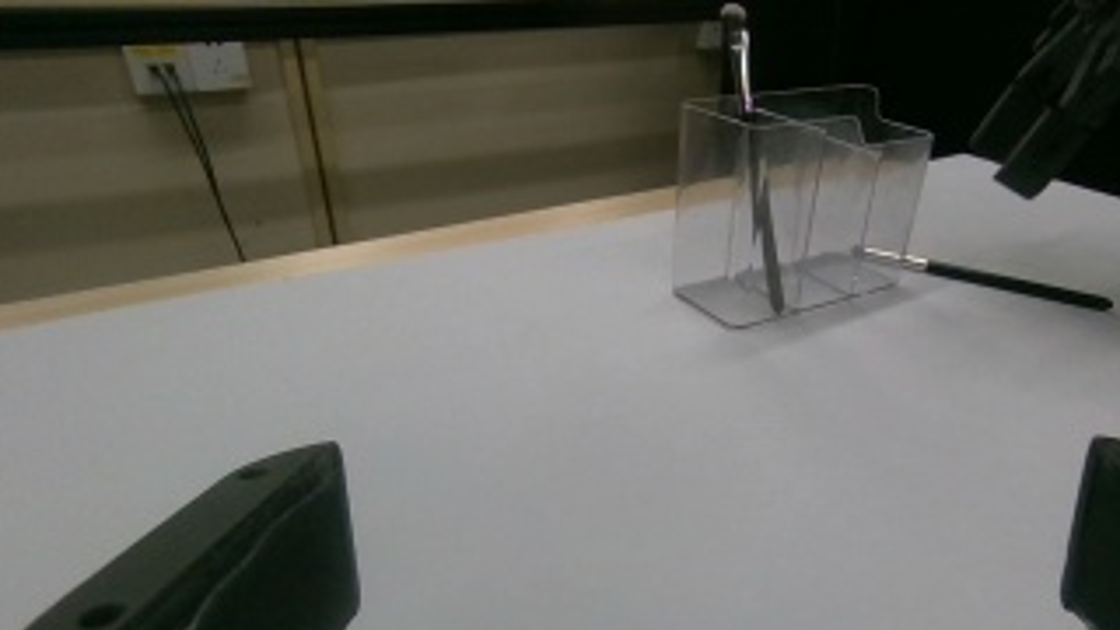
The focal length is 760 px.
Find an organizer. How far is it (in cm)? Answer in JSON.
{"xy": [806, 169], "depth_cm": 35.5}
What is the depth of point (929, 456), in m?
0.301
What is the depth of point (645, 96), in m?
1.734
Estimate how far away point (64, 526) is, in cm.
25.3
